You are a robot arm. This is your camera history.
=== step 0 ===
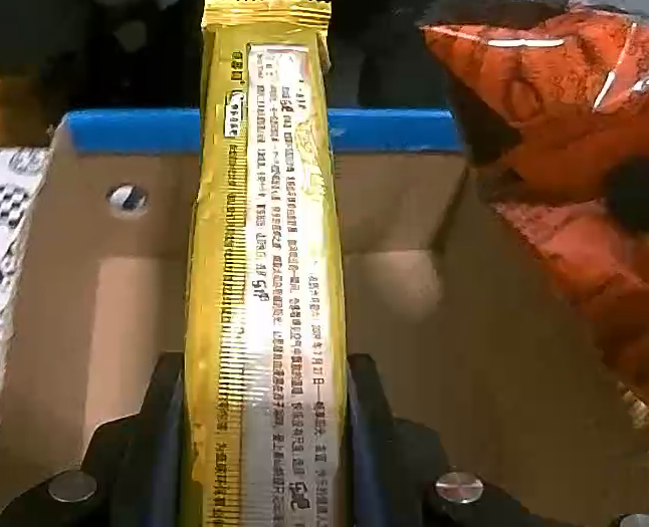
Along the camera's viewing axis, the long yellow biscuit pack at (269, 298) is 4.7 inches out.
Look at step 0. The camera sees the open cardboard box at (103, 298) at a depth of 13.6 inches.
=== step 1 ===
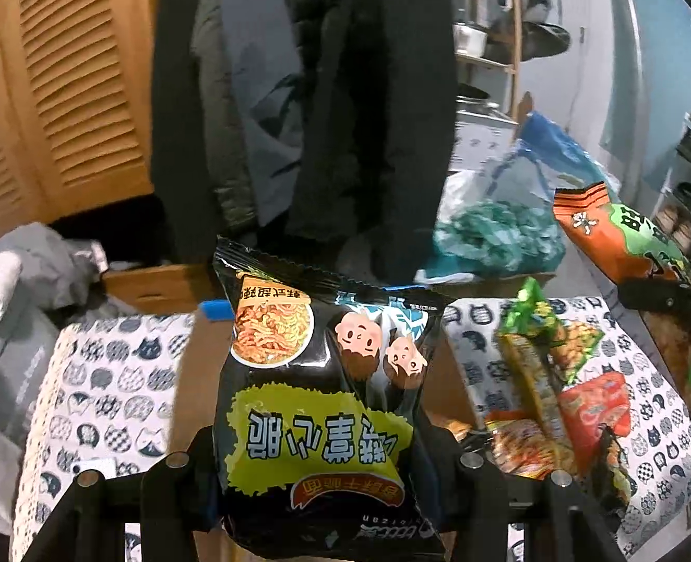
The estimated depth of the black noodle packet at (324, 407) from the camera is 3.0 inches.
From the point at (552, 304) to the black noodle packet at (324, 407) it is 19.3 inches.
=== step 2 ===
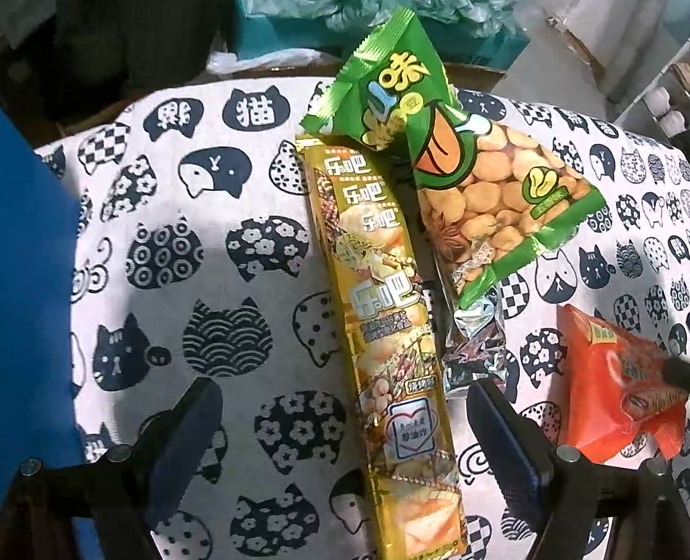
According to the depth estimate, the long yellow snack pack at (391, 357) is 5.3 inches from the camera.
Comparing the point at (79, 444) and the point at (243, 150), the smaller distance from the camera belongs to the point at (79, 444).
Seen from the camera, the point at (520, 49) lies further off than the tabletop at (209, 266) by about 7.1 inches.
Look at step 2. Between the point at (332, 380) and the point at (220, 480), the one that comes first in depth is the point at (220, 480).
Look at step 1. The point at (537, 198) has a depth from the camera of 20.5 inches.
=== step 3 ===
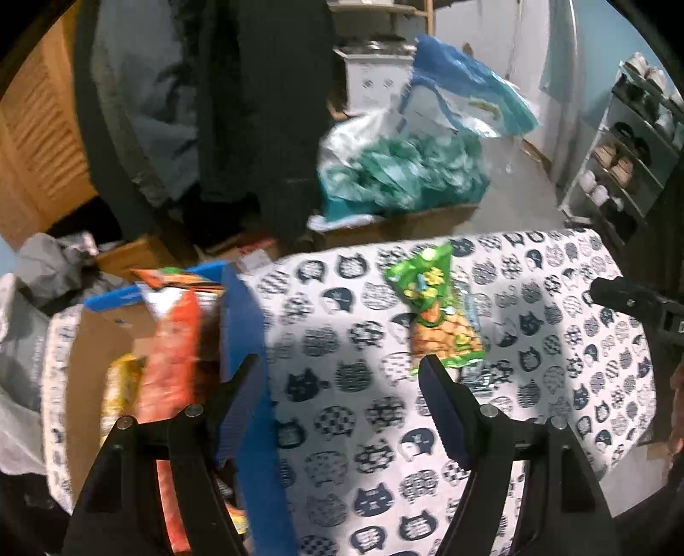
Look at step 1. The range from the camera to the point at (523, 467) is 8.9 inches.
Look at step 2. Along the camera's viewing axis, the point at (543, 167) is 4.5 inches out.
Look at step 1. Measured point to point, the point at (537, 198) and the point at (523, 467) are 19.1 inches apart.
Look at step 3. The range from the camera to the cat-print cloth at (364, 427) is 9.1 inches.
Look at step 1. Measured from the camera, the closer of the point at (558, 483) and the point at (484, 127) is the point at (558, 483).
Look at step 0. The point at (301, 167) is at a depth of 5.5 inches.
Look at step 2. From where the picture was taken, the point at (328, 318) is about 6.5 inches away.
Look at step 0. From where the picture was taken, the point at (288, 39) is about 6.3 inches away.
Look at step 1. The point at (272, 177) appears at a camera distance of 20.9 inches.
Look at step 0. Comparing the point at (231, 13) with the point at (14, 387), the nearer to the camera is the point at (231, 13).
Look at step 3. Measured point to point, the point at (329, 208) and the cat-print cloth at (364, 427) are 12.9 inches apart.
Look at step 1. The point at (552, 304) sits 17.1 inches from the camera.
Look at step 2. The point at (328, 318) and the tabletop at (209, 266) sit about 2.4 inches from each other.
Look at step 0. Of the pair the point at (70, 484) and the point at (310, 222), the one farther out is the point at (310, 222).
